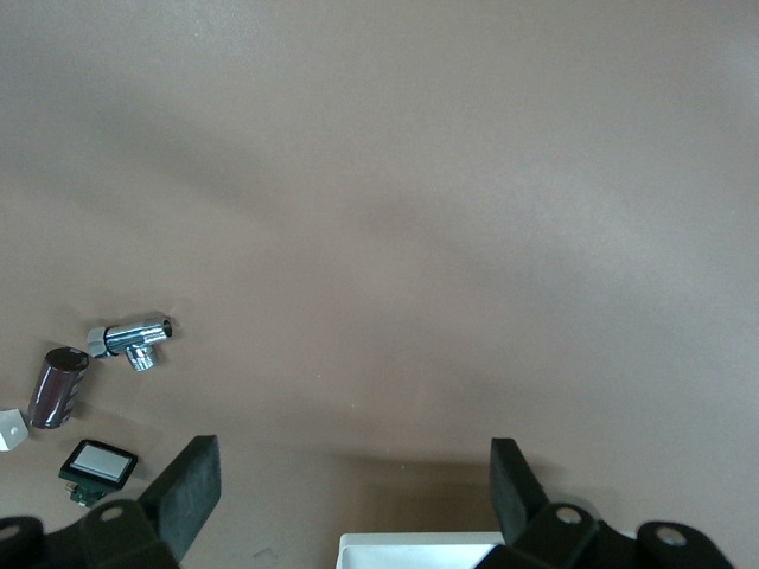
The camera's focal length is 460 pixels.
How big is the gap between the gripper tips and the metal fitting at (135, 338)? No need to be exact.
~26 centimetres
